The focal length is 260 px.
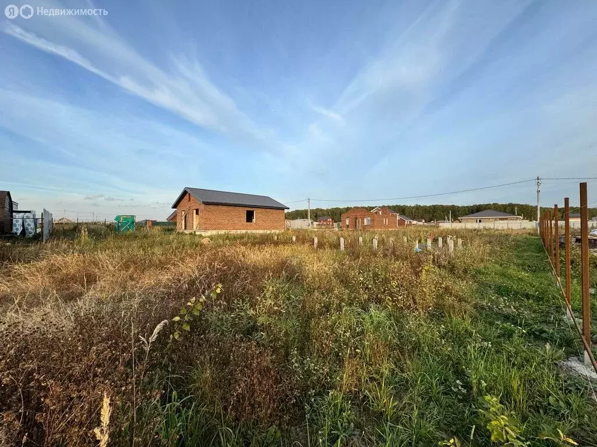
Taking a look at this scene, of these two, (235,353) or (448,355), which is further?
(448,355)

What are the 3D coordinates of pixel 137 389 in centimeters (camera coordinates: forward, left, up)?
(171, 107, -110)

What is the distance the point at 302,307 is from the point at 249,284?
99 cm

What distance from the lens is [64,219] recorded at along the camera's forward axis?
28828mm

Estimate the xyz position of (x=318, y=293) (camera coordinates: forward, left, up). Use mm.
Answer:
(4066, -317, -1098)

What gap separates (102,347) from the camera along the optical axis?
171 centimetres

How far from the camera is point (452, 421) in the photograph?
1980mm

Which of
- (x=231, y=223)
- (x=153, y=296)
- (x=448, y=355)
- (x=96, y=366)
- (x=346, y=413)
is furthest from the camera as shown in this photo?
(x=231, y=223)

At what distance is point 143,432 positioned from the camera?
137 centimetres

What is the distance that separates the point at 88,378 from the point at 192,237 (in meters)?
12.5

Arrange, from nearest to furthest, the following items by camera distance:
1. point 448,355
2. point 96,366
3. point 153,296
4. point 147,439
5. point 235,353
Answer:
1. point 147,439
2. point 96,366
3. point 235,353
4. point 448,355
5. point 153,296

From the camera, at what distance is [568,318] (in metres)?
3.75

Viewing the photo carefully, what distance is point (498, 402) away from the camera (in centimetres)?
170

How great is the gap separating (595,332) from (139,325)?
536cm

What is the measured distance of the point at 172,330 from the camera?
8.80 ft

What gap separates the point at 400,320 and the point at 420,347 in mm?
625

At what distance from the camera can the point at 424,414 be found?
2020 millimetres

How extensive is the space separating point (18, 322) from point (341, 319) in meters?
3.03

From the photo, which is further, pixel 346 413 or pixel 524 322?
pixel 524 322

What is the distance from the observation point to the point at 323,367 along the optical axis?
7.96ft

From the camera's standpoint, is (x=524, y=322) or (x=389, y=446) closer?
(x=389, y=446)

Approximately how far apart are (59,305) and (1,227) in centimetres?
1145

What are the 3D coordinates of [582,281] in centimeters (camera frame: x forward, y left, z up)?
(253, -279, -58)
